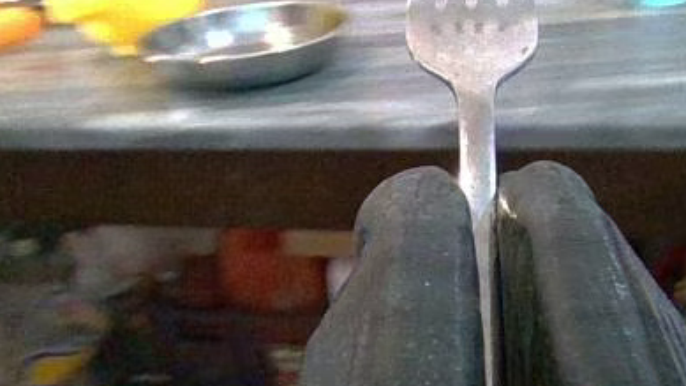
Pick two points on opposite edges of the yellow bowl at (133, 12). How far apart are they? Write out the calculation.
True span ≈ 11.0 cm
Opposite edges: (63, 22), (204, 2)
Span in pixels = √((204 − 63)² + (22 − 2)²) = 142 px
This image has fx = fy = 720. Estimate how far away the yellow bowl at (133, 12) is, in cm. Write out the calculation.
Distance = focal length × true span / span in pixels = 720 × 11.0 / 142 = 55.8 cm
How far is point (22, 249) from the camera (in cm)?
109.6
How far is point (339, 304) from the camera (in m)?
0.070
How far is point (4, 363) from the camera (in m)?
1.035
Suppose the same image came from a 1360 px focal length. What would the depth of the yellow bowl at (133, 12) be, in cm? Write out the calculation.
Distance = focal length × true span / span in pixels = 1360 × 11.0 / 142 = 105.4 cm
